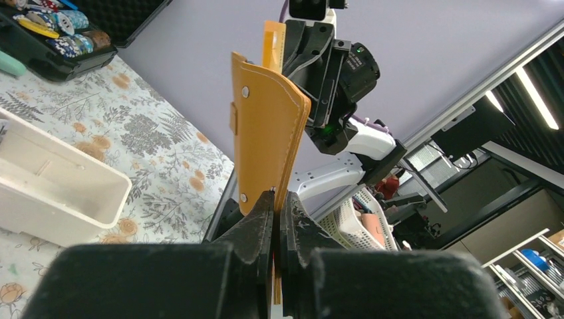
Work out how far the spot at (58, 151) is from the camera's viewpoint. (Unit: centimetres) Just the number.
34.2
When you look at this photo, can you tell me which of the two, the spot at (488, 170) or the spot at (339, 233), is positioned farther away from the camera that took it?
spot at (488, 170)
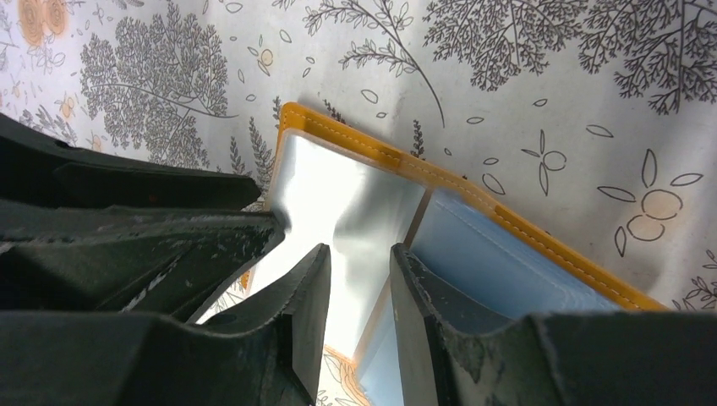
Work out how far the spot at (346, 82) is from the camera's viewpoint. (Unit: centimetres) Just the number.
15.2
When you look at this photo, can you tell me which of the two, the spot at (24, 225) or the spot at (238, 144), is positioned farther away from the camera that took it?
spot at (238, 144)
